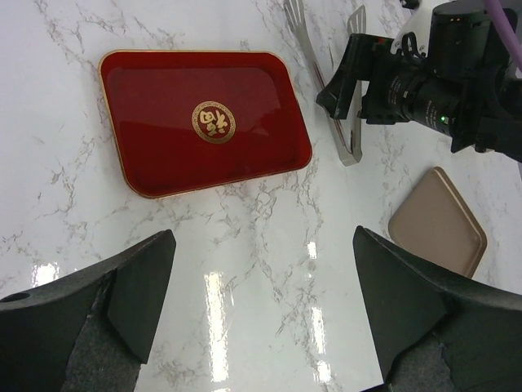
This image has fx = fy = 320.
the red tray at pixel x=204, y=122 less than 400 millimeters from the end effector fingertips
Yes
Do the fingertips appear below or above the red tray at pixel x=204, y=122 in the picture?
Below
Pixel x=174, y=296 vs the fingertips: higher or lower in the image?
Lower
